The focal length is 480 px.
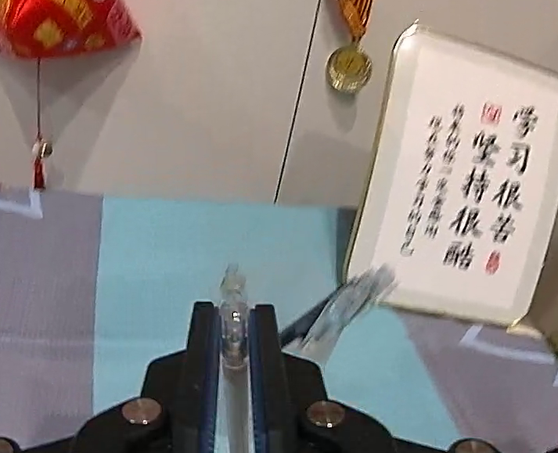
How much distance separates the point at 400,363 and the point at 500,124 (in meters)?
0.222

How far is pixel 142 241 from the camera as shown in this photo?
42.1 cm

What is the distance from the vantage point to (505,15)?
0.636m

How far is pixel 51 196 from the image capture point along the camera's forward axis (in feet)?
1.447

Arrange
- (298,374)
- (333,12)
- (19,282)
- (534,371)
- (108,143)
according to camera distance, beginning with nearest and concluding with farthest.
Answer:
(298,374) < (19,282) < (534,371) < (333,12) < (108,143)

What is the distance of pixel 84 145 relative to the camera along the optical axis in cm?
64.1

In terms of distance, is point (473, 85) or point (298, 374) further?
point (473, 85)

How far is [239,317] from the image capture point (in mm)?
133

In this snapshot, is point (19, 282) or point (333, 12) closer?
point (19, 282)

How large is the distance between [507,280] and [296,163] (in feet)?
1.299

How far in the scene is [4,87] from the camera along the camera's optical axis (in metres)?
0.562

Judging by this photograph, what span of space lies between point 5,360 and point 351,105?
0.568 metres

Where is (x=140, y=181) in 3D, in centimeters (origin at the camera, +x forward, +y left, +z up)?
(69.5, 20.6, 6.7)

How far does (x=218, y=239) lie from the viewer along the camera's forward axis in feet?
1.470

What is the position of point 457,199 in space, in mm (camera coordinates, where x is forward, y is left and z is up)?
(400, -156, 22)

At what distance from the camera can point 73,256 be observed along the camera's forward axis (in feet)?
1.253

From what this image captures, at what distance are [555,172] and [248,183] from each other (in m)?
0.457
